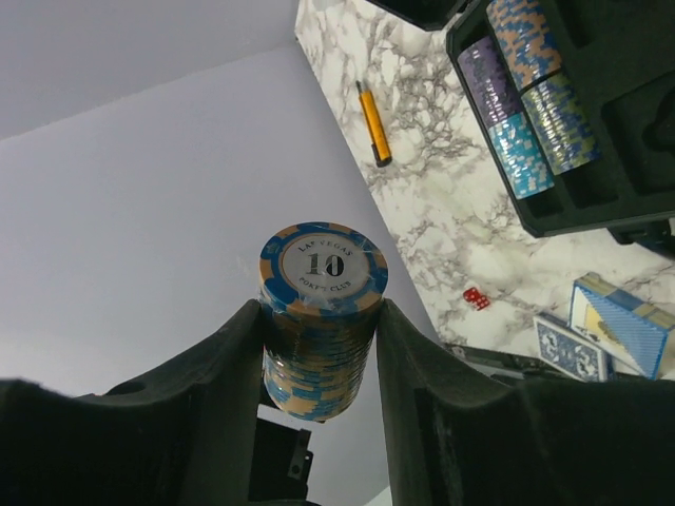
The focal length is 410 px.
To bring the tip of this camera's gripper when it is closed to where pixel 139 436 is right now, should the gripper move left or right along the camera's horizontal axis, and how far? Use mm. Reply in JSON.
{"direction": "left", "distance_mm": 22}

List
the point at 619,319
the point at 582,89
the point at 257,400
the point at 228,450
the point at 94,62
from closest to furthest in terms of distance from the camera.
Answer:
1. the point at 228,450
2. the point at 257,400
3. the point at 582,89
4. the point at 619,319
5. the point at 94,62

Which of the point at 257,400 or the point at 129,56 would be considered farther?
the point at 129,56

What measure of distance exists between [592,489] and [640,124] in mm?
314

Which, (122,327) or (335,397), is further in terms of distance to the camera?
(122,327)

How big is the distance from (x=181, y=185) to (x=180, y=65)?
23.4 centimetres

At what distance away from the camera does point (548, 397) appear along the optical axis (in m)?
0.036

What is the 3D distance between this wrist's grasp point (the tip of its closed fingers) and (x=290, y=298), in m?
0.034

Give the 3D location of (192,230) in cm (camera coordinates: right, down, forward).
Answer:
(-28.8, -5.0, 80.2)

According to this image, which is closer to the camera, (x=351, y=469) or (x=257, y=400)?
(x=257, y=400)

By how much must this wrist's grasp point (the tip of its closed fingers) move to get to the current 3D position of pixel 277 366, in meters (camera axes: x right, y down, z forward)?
(-0.016, 0.018, -0.008)

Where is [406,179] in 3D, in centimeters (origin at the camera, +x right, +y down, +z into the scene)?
(10.8, -12.5, 68.0)

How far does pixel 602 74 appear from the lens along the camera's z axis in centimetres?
26.4

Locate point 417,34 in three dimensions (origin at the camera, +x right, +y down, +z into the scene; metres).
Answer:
(0.093, -0.270, 0.499)

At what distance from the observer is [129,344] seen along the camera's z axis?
749mm

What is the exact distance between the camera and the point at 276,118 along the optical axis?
869mm

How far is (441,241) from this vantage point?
0.662 meters

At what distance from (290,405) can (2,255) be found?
2.678ft

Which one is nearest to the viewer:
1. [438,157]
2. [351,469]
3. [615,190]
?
[615,190]

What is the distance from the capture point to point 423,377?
0.079 metres

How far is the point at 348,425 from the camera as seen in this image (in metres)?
0.817

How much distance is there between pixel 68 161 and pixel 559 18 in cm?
82.5

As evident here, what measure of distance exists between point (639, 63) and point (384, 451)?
780 millimetres

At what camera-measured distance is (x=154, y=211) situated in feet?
2.599

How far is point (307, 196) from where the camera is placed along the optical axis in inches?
33.86

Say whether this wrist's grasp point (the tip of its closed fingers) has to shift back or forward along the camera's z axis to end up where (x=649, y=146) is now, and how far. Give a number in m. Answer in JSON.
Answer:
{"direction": "forward", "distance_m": 0.120}
